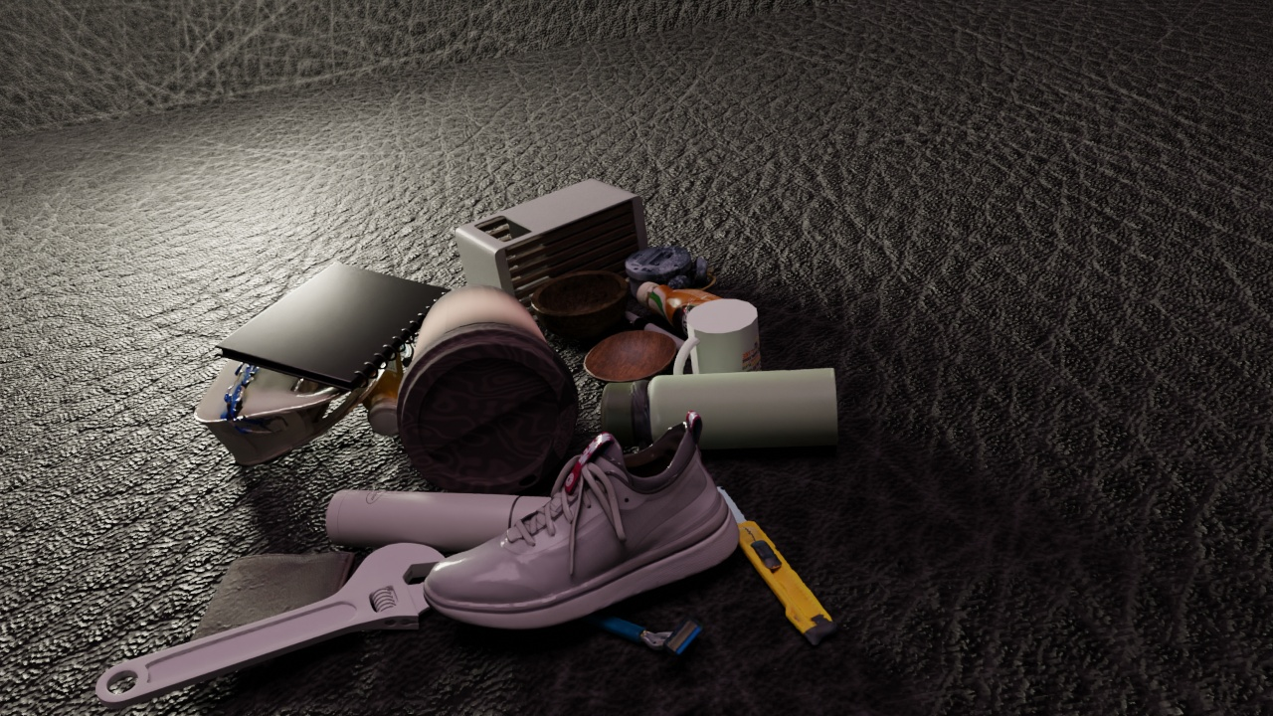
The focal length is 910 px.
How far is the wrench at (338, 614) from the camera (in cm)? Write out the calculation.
Edge pixels: (99, 678), (424, 590)
Physical span across the view ~ 27.3 cm
Apparent span = sqrt((424 - 99)**2 + (678 - 590)**2) = 337 px
Depth = focal length * physical span / apparent span = 910 * 27.3 / 337 = 73.7 cm
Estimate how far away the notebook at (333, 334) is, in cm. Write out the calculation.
Edge pixels: (219, 347), (447, 290)
Physical span across the view ~ 26.7 cm
Apparent span = sqrt((447 - 219)**2 + (347 - 290)**2) = 235 px
Depth = focal length * physical span / apparent span = 910 * 26.7 / 235 = 103.4 cm
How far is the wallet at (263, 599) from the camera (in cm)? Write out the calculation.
Edge pixels: (208, 603), (354, 558)
Physical span across the view ~ 13.2 cm
Apparent span = sqrt((354 - 208)**2 + (603 - 558)**2) = 153 px
Depth = focal length * physical span / apparent span = 910 * 13.2 / 153 = 78.5 cm
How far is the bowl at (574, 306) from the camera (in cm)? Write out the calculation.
Edge pixels: (532, 304), (626, 304)
Physical span across the view ~ 11.8 cm
Apparent span = 626 - 532 = 94 px
Depth = focal length * physical span / apparent span = 910 * 11.8 / 94 = 114.2 cm
